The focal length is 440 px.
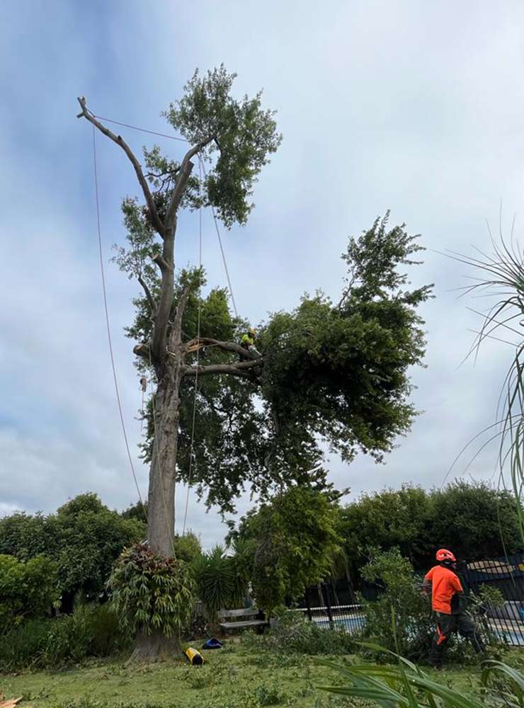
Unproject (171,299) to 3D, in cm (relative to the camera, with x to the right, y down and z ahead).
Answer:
(-221, -134, 1080)

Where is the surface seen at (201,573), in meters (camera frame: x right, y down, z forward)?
(-1.63, 5.89, 11.88)

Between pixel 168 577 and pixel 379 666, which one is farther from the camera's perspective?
pixel 168 577

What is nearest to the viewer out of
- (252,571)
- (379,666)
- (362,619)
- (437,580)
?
(379,666)

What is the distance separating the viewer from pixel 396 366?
11844mm

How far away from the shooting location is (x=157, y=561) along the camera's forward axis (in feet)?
27.1

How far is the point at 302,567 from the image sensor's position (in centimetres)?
968

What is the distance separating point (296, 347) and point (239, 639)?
706 cm

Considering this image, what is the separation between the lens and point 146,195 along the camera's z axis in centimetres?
1147

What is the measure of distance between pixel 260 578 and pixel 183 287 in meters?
9.11

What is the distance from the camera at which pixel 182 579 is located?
27.5ft

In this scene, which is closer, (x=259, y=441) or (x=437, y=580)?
(x=437, y=580)

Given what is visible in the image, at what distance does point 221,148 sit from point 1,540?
14192 mm

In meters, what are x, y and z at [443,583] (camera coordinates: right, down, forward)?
(2.17, 2.75, 5.29)

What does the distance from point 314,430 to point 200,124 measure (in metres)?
9.76

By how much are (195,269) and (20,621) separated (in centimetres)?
1116

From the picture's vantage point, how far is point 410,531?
19.4 meters

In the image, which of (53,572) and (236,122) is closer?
(53,572)

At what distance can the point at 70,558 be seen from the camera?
13.7 m

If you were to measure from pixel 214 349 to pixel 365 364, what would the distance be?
572 cm

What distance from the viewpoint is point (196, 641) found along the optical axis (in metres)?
10.8

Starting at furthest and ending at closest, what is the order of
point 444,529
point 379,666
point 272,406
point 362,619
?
point 444,529, point 272,406, point 362,619, point 379,666

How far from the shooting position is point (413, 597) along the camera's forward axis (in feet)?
19.0
